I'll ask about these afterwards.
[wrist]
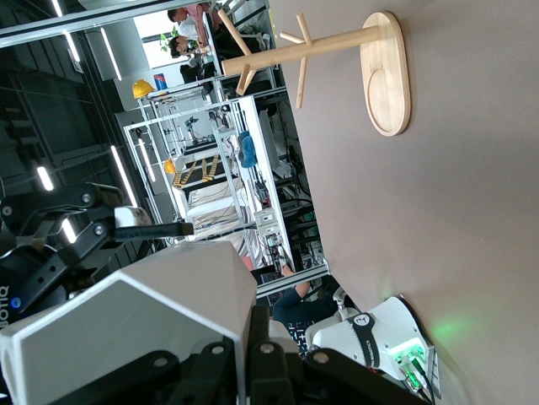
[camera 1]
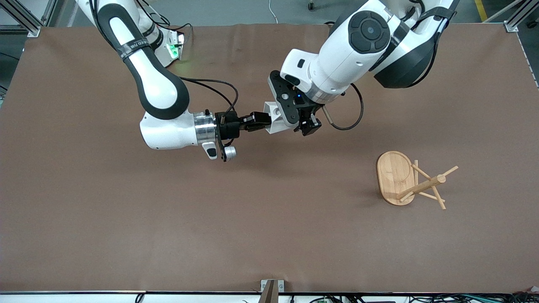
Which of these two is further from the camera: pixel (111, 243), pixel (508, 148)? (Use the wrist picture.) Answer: pixel (508, 148)
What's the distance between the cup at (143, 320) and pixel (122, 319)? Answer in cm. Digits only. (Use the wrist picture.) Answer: 1.0
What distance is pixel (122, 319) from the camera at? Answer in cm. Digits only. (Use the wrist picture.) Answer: 15.2
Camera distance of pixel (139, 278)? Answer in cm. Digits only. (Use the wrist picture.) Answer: 14.3
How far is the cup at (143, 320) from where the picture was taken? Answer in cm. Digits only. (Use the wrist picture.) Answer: 15.8
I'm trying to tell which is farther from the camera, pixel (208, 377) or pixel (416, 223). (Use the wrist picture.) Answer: pixel (416, 223)
